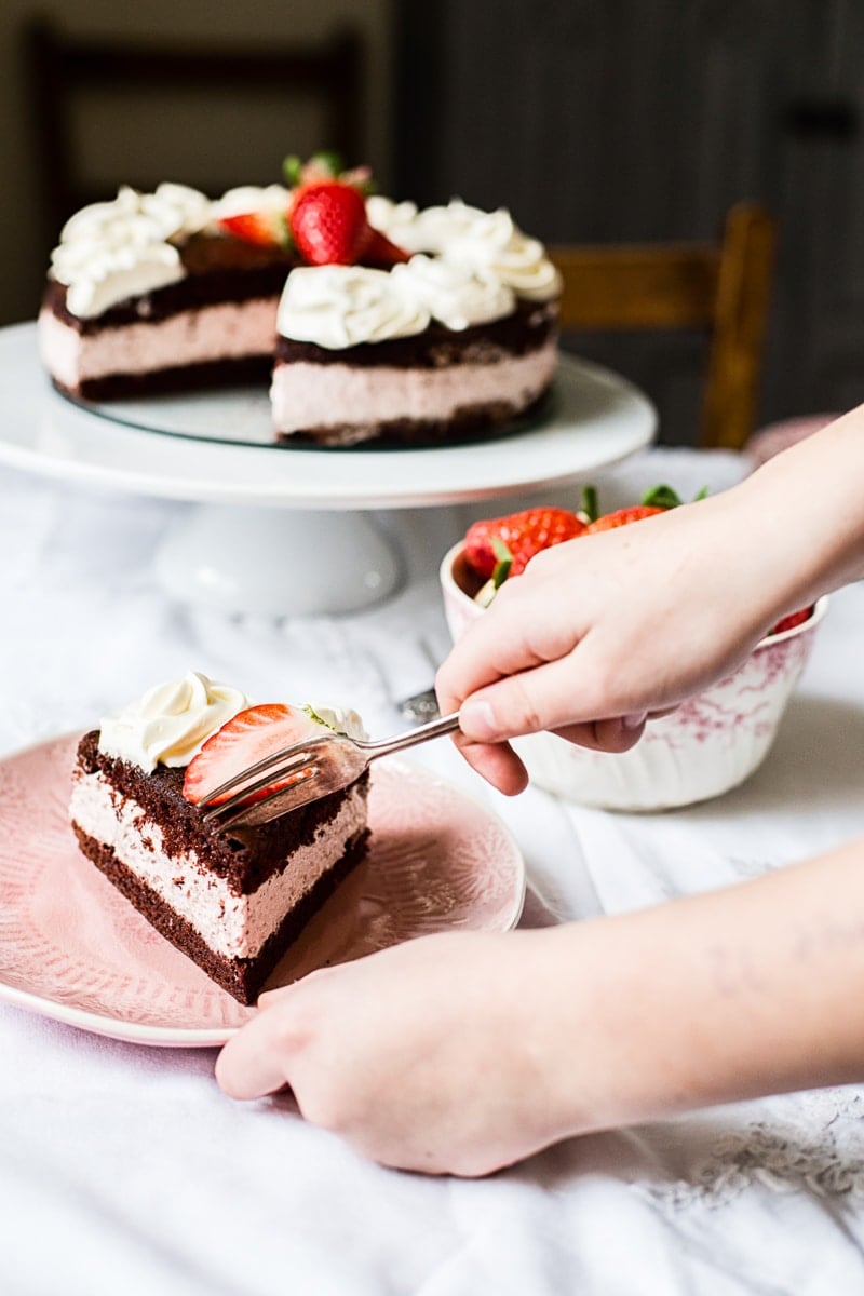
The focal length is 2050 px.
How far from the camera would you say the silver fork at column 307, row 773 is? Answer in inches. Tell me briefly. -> The depth is 23.2 inches.
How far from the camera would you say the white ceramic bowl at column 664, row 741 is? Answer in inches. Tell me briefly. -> The depth is 26.2 inches.
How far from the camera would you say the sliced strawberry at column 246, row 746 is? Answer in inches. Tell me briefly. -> The depth is 23.3 inches.
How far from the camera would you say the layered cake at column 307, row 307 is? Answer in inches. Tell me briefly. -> The depth is 35.3 inches.
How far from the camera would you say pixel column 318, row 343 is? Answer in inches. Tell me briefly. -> The depth is 35.4 inches.
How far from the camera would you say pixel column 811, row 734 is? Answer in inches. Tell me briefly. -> The depth is 29.8 inches.
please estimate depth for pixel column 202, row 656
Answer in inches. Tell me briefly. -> The depth is 31.9 inches.
